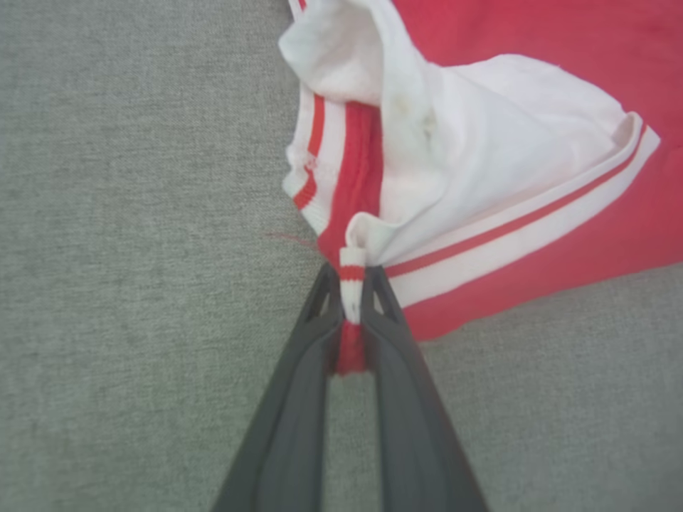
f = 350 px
A string stretched from the point at (173, 57) to the point at (596, 139) would measure 18.1 centimeters.
The z-distance from the camera to the point at (235, 58) is 15.1 centimeters.
The point at (173, 57) is at a depth of 14.9 centimeters.
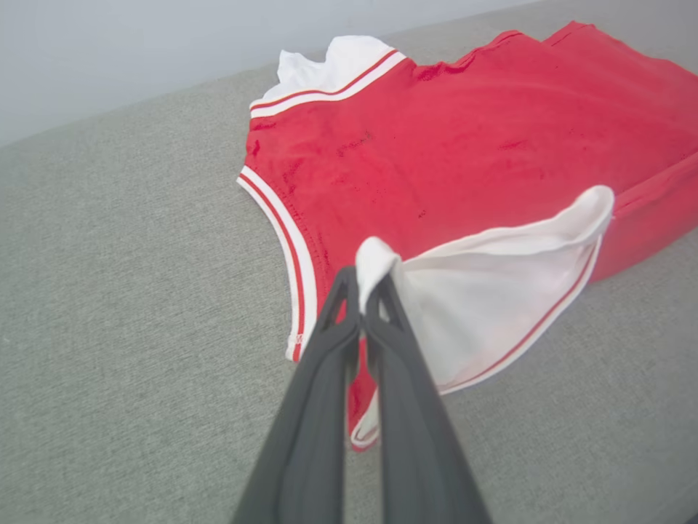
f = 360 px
A string stretched from the point at (272, 128) to the point at (174, 132) would measure 10.1 centimeters.
The z-distance from the camera to the point at (174, 132) is 34.2 centimeters.
The point at (528, 474) is at a depth of 18.6 centimeters.
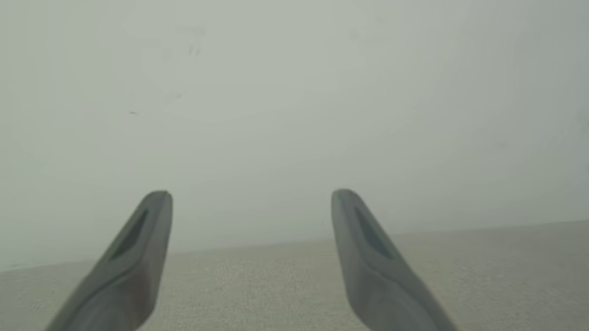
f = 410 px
A string stretched from the point at (380, 323) to the point at (311, 63) would measure 62.2 centimeters.
The z-distance from the camera to the point at (478, 269) is 46.4 centimeters.
The point at (380, 323) is at a depth of 7.4 centimeters.
